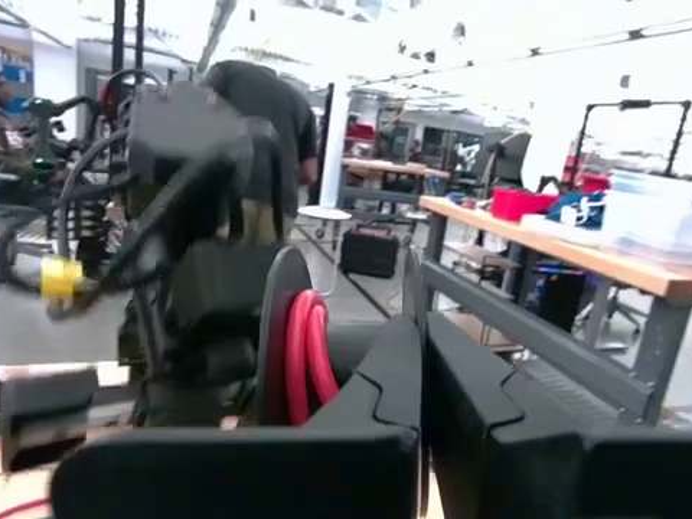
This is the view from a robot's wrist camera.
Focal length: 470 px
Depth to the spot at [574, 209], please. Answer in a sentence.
Looking through the camera, the spot at [574, 209] is about 1.45 metres away.
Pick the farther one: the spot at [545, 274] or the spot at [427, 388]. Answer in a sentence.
Ranking the spot at [545, 274] and the spot at [427, 388] by depth, the farther comes out as the spot at [545, 274].
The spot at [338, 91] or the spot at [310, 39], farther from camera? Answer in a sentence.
Between the spot at [338, 91] and the spot at [310, 39], the greater distance from the camera belongs to the spot at [310, 39].
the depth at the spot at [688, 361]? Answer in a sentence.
The camera is separated from the spot at [688, 361] by 3.12 metres.
